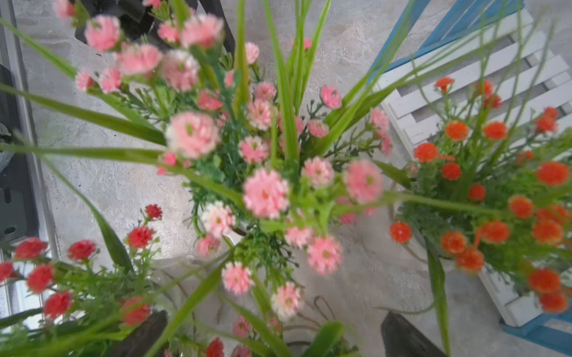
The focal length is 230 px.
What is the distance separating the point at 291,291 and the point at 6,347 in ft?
0.348

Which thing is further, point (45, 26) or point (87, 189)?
point (45, 26)

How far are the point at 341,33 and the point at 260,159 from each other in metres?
0.313

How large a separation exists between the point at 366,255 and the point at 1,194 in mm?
398

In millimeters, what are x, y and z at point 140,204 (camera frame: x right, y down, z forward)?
(-164, 27, 251)

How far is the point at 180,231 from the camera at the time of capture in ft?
0.807

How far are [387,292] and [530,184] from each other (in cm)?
16.6

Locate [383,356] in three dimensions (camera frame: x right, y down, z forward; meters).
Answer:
(0.096, 0.165, 0.227)

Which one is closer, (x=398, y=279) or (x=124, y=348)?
(x=124, y=348)

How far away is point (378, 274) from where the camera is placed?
0.809 ft

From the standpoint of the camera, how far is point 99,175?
25.6 centimetres

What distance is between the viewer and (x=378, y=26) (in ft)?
1.089

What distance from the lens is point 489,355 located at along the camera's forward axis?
233 millimetres

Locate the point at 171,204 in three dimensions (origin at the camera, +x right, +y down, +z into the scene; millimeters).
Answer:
(-129, 28, 253)

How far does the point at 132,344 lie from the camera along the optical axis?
0.231 feet

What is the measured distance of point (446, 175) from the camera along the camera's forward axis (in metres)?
0.134

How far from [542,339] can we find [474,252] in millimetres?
211

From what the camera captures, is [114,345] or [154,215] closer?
[114,345]

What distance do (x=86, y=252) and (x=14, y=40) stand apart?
1.267 ft

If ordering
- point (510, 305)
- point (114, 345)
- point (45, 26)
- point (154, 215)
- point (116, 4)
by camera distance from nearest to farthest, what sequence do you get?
point (114, 345), point (154, 215), point (116, 4), point (510, 305), point (45, 26)

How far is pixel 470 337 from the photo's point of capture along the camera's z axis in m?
0.236

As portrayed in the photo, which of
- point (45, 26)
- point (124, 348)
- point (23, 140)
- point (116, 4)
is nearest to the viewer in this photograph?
point (124, 348)

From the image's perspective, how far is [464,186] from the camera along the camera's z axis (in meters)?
0.132
